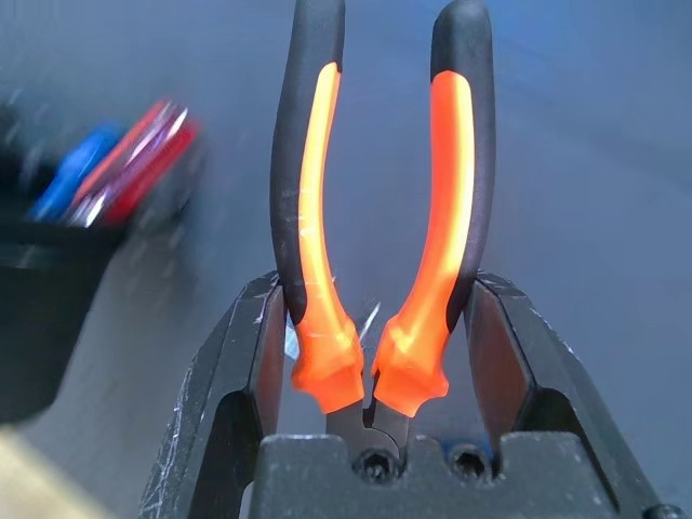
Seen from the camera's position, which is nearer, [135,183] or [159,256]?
[135,183]

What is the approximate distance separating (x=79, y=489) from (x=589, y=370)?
422mm

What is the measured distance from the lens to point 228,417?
0.284ft

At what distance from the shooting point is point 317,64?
111mm

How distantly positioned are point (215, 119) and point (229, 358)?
171 millimetres

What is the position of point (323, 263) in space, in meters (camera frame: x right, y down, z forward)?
(-0.005, 0.002, 0.120)

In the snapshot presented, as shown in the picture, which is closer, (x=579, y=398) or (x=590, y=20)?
(x=579, y=398)

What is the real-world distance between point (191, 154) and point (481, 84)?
17.7 cm

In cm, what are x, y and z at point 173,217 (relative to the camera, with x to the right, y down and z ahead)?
(-10.1, -2.4, 25.8)

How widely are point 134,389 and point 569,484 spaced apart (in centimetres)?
32.0

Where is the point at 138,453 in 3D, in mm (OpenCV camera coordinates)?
(-158, 153, 331)

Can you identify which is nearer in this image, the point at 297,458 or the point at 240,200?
the point at 297,458

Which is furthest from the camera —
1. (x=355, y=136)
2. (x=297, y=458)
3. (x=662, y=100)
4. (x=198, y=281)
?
(x=198, y=281)

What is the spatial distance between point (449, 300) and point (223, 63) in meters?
0.174

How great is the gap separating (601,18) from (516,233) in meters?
0.083

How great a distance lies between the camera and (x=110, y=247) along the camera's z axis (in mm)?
196

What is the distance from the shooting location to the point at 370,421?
0.129 meters

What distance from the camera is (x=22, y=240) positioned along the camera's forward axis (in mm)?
165

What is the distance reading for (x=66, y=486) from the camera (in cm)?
37.6

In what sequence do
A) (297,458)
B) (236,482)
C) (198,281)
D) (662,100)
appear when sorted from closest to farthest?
(297,458)
(236,482)
(662,100)
(198,281)

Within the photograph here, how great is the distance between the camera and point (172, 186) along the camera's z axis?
25.2cm

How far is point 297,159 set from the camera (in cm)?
11.4

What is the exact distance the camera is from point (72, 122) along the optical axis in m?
0.273
